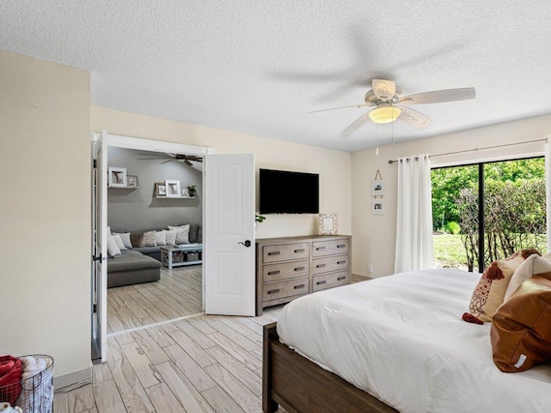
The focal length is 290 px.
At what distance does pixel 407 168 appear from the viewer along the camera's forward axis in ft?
15.4

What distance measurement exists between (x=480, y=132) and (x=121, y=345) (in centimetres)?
507

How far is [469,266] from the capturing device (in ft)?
14.2

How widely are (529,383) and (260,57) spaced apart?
7.56 feet

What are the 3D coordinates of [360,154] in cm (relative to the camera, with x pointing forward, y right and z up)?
(556, 163, 100)

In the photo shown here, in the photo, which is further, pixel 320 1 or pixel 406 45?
pixel 406 45

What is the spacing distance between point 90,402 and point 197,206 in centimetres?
662

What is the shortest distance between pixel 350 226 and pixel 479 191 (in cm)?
221

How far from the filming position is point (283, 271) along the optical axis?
403 cm

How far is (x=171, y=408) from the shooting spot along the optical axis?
6.51ft

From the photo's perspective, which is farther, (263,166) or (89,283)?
(263,166)

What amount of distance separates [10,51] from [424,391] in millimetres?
3253

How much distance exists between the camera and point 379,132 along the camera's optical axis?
13.8ft

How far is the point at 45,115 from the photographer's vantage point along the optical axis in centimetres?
219

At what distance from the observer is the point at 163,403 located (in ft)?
6.67

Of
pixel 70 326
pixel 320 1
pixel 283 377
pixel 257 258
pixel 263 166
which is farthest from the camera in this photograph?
pixel 263 166

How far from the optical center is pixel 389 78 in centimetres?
248

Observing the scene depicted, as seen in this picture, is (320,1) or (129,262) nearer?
(320,1)

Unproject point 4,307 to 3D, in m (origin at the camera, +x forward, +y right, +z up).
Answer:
(2.02, -1.87, -0.69)

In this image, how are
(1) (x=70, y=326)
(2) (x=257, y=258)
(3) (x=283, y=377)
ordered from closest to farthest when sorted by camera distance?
(3) (x=283, y=377), (1) (x=70, y=326), (2) (x=257, y=258)

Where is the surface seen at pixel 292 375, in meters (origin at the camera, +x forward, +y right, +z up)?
(1.79, 0.11, -1.04)

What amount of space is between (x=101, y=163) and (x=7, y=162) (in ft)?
2.29

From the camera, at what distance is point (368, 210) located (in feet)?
17.7
